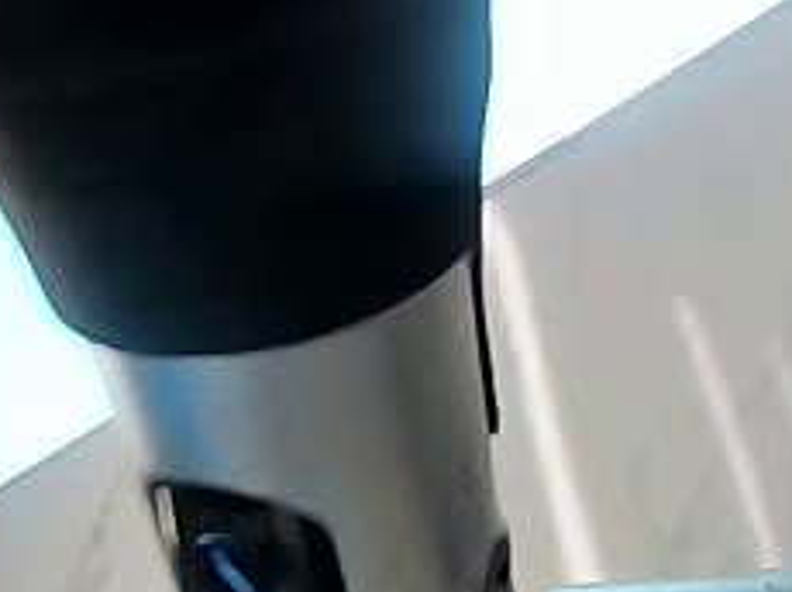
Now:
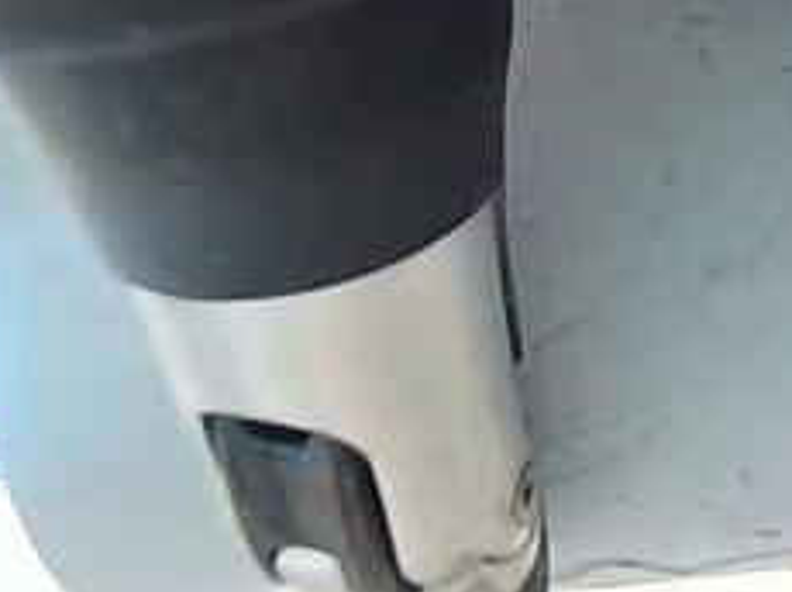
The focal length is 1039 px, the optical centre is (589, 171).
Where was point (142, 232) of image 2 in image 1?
on the gripper
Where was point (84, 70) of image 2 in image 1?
on the gripper
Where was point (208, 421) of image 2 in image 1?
on the gripper
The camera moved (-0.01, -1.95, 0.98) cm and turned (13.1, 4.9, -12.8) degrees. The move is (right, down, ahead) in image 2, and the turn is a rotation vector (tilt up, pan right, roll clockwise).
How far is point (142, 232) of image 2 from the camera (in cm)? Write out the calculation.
Same point in image 1: it moves with the camera, so can't triangulate
Estimated depth ≈ 6.2 cm
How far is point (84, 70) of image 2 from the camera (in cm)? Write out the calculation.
Same point in image 1: it moves with the camera, so can't triangulate
Estimated depth ≈ 5.6 cm
